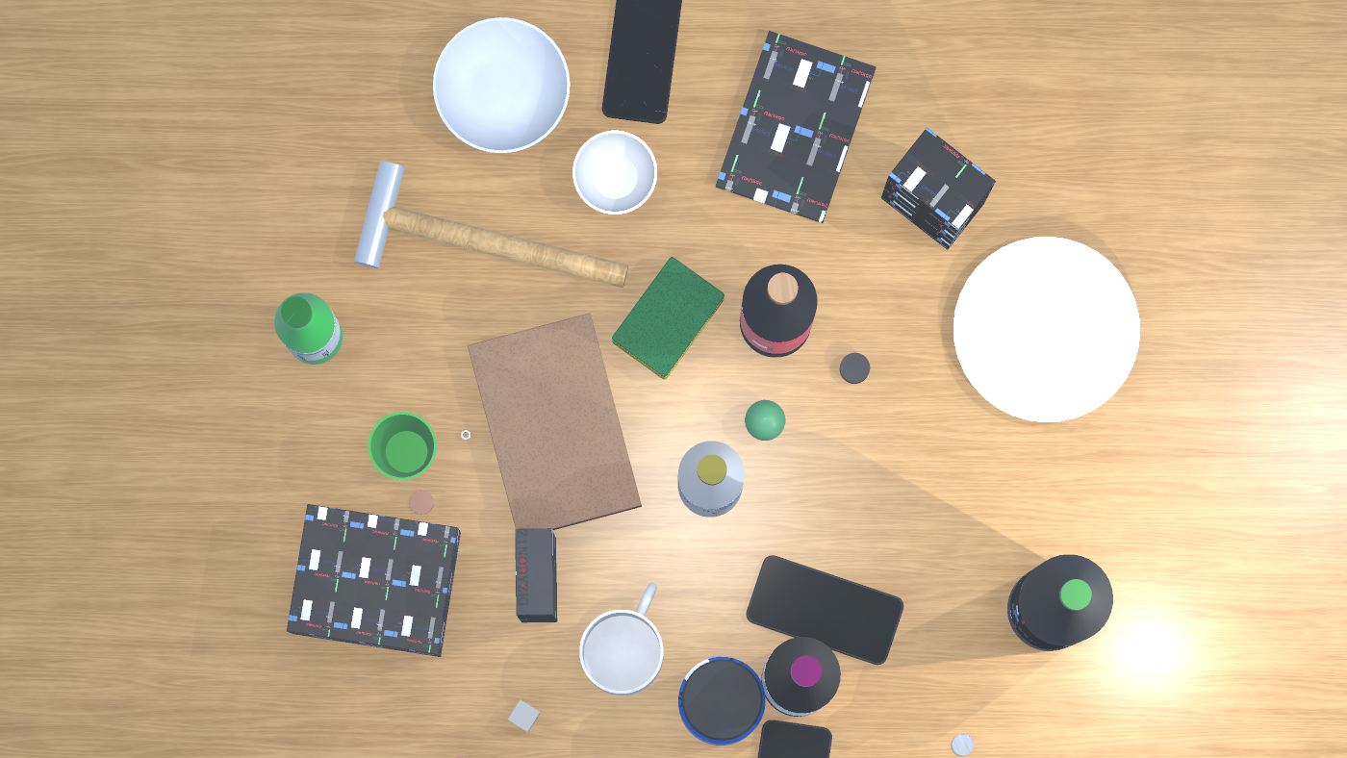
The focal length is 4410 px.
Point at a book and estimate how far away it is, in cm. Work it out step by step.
Pixel: (796, 127)
Edges: (768, 205), (822, 48)
Size in pixels = √((822 - 768)² + (205 - 48)²) = 166 px
Physical size ≈ 17.6 cm
Depth = focal length × physical size / size in pixels = 4410 × 17.6 / 166 = 467.6 cm
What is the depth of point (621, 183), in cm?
465.7
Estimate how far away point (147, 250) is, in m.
4.654
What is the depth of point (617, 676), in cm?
460.6
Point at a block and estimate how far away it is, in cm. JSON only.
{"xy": [523, 716], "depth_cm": 458.1}
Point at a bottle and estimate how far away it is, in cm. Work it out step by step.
Pixel: (777, 310)
Edges: (742, 305), (814, 316)
Size in pixels = √((814 - 742)² + (316 - 305)²) = 73 px
Physical size ≈ 7.4 cm
Depth = focal length × physical size / size in pixels = 4410 × 7.4 / 73 = 447.0 cm
